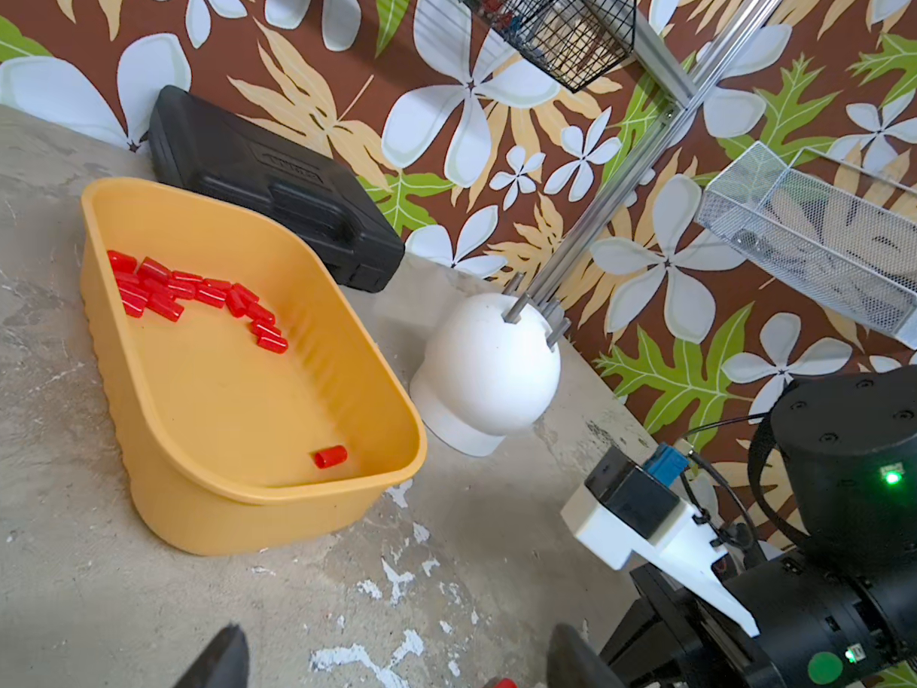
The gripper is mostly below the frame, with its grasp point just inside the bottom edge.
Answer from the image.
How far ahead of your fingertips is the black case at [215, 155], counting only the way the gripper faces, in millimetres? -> It's 404 mm.
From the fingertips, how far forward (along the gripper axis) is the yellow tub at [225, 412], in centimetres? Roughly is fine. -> Looks like 21 cm.
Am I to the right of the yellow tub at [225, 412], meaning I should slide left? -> Yes.
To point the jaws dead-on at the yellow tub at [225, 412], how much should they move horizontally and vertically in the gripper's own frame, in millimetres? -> It's 112 mm left and 79 mm down.
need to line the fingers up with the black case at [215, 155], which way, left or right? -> Left, no doubt.
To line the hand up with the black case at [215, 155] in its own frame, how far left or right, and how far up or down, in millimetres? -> Shift 162 mm left and 44 mm up.
